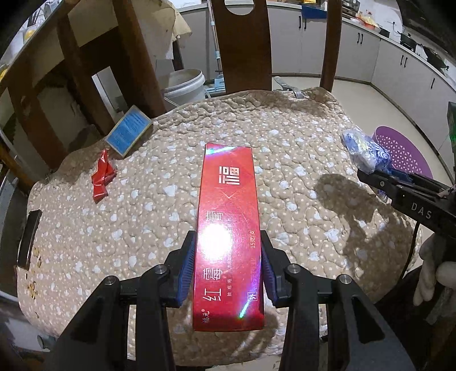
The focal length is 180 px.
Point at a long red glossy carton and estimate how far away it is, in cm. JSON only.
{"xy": [228, 228], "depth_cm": 10.4}
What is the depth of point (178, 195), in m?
0.22
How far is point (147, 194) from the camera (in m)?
0.22
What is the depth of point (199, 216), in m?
0.11
